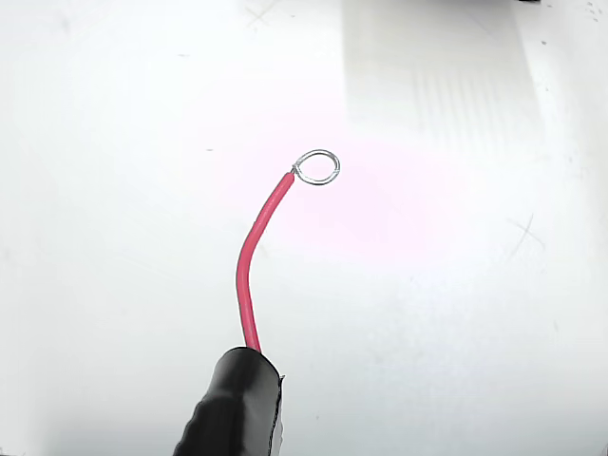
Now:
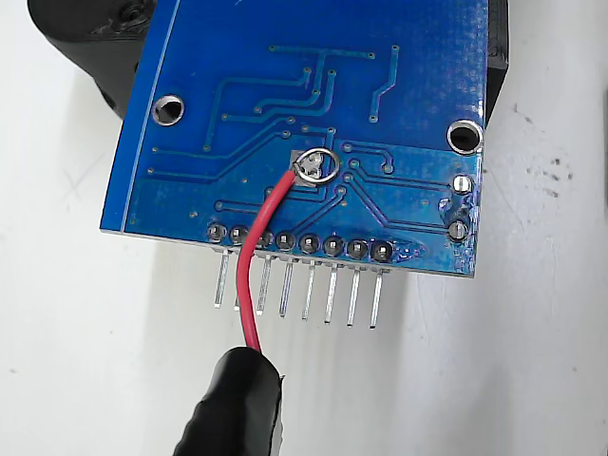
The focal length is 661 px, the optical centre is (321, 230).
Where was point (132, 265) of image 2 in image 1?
[328, 57]
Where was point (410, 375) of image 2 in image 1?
[548, 111]
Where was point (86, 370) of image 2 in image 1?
[297, 130]
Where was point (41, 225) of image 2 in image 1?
[235, 42]
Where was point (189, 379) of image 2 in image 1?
[392, 123]
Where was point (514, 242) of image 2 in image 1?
[582, 43]
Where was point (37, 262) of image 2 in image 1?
[235, 65]
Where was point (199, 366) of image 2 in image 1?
[398, 113]
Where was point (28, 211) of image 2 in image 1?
[219, 35]
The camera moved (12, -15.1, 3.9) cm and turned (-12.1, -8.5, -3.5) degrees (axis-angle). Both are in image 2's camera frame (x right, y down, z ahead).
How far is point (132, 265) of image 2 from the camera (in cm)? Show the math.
Same point in image 1: (328, 57)
Lens distortion: too large to triangulate
Estimated depth: about 22.8 cm
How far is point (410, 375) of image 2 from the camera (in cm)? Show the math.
Same point in image 1: (548, 111)
Lens distortion: too large to triangulate
Estimated depth: about 20.7 cm
